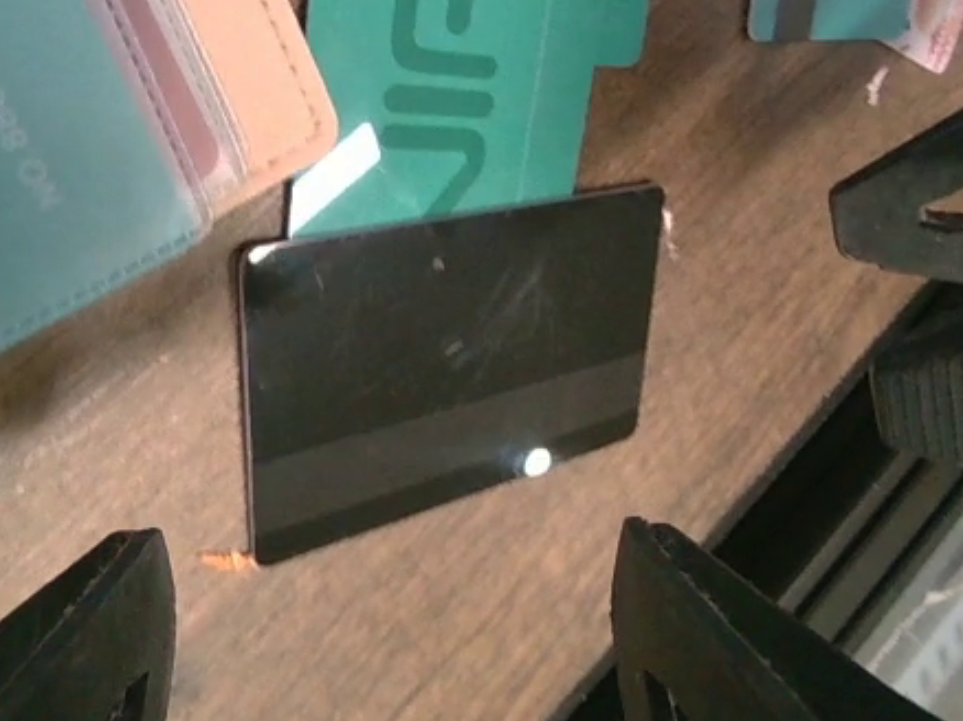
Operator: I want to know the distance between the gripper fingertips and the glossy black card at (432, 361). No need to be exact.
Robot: 0.05 m
